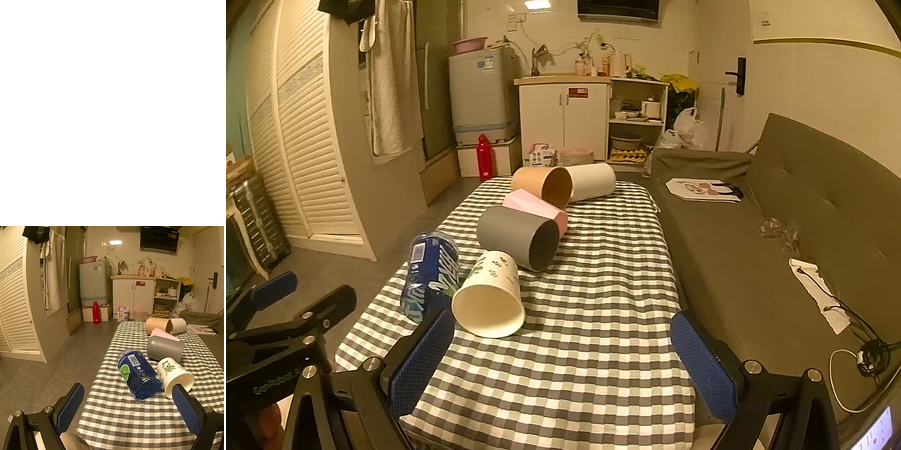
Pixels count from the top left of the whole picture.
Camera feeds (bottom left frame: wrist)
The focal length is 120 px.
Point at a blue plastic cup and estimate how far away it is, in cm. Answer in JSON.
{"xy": [138, 372], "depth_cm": 22.5}
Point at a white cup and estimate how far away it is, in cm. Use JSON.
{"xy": [179, 326], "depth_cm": 48.7}
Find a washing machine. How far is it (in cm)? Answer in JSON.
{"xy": [93, 281], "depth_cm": 166.2}
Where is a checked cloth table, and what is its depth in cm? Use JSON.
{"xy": [144, 423], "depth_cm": 19.6}
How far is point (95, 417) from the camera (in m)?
0.203
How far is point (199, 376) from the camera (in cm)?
29.8
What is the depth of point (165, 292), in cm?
202.5
